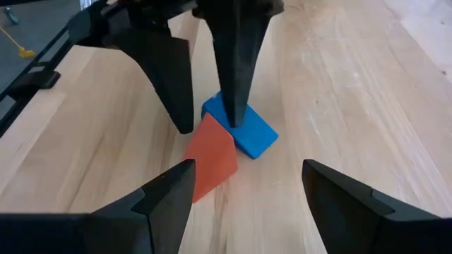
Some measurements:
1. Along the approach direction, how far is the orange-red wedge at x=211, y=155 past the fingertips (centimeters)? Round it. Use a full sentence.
The orange-red wedge at x=211, y=155 lies ahead of the gripper tips, along the gripper axis, by 4 cm.
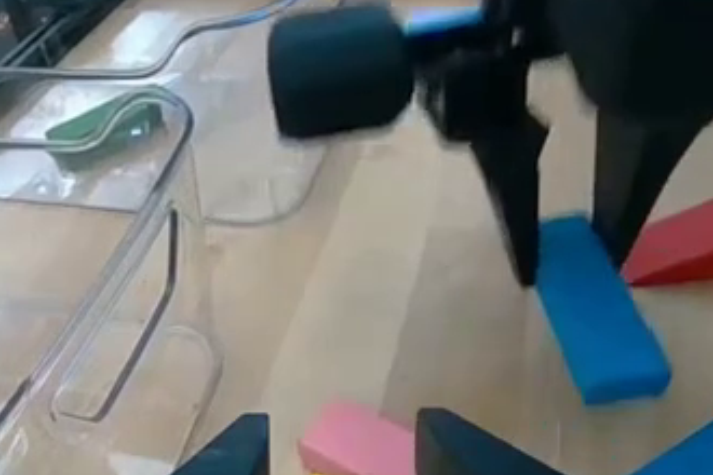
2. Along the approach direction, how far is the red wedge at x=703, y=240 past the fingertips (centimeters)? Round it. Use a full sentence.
The red wedge at x=703, y=240 lies ahead of the gripper tips, along the gripper axis, by 18 cm.
